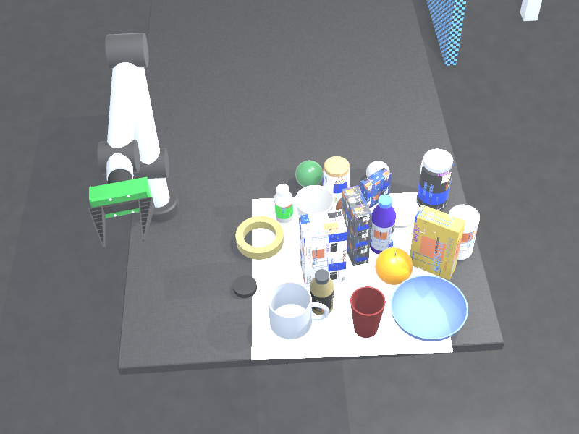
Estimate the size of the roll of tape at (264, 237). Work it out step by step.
Real span ~ 10.7 cm
Opposite edges: (236, 237), (283, 237)
Apparent span = 283 - 236 = 47 px
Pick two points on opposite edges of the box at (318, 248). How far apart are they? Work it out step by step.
Real span ~ 9.7 cm
Opposite edges: (299, 249), (346, 247)
Apparent span = sqrt((346 - 299)**2 + (249 - 247)**2) = 47 px
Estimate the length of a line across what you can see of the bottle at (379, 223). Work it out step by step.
Real span ~ 5.0 cm
Opposite edges: (371, 223), (394, 225)
Apparent span = sqrt((394 - 371)**2 + (225 - 223)**2) = 23 px
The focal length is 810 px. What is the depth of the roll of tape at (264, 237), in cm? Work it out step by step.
Distance = focal length * real span / apparent span = 810 * 10.7 / 47 = 184.4 cm
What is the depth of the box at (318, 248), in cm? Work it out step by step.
Distance = focal length * real span / apparent span = 810 * 9.7 / 47 = 167.2 cm
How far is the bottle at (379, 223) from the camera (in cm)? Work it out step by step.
Distance = focal length * real span / apparent span = 810 * 5.0 / 23 = 176.1 cm
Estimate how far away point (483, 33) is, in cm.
368.4
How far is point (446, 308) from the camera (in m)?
1.720
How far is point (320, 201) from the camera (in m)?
1.849
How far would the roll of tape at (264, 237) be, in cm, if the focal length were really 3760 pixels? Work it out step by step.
Distance = focal length * real span / apparent span = 3760 * 10.7 / 47 = 856.0 cm
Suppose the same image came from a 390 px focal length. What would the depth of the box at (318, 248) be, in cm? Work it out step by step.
Distance = focal length * real span / apparent span = 390 * 9.7 / 47 = 80.5 cm
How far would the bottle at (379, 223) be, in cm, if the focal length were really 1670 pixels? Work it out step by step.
Distance = focal length * real span / apparent span = 1670 * 5.0 / 23 = 363.0 cm
